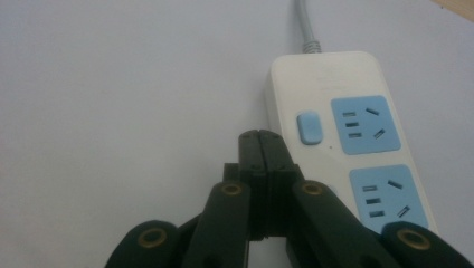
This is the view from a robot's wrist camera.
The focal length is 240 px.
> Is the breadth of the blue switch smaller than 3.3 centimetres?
Yes.
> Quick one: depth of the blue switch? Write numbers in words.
Thirteen centimetres.
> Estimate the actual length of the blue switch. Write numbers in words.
Two centimetres.
